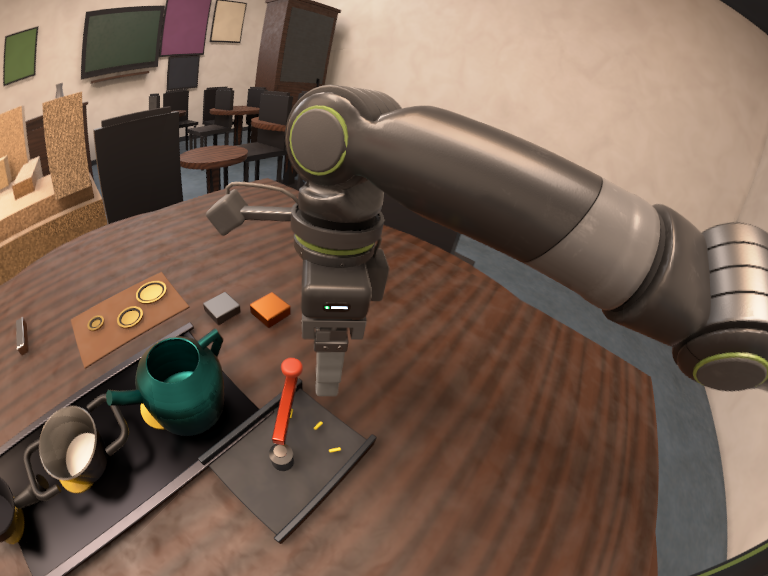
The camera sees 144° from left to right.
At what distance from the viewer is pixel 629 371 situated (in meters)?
0.530

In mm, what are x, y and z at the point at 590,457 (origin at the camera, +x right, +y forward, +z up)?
(327, 353, -268)

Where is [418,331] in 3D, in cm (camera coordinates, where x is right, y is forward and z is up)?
(6.0, 52.4, -7.5)

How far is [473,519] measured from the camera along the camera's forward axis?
276mm

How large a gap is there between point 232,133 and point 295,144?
6428 millimetres

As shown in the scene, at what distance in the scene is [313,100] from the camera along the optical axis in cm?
14.9

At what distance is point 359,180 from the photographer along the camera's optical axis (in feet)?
0.560

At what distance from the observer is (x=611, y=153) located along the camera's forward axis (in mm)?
2509

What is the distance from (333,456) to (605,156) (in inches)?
149.00

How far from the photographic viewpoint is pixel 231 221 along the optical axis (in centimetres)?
20.0

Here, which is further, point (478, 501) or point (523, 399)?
point (523, 399)

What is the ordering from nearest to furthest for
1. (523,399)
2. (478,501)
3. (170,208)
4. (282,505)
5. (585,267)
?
(585,267) < (282,505) < (478,501) < (523,399) < (170,208)

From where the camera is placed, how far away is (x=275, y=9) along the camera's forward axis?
2626 mm

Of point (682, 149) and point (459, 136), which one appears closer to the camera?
point (459, 136)

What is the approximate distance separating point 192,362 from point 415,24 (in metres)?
4.526

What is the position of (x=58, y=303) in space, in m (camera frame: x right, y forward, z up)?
(-0.646, 0.356, -0.031)

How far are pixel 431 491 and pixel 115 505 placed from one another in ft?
1.229

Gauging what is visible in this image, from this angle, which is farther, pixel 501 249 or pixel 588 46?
pixel 588 46

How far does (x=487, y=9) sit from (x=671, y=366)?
4.315m

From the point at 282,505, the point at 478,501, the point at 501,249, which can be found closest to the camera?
the point at 501,249

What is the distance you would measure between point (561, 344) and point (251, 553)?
0.644 meters

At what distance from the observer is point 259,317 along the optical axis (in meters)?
0.462

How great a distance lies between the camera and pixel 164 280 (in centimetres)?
48.3
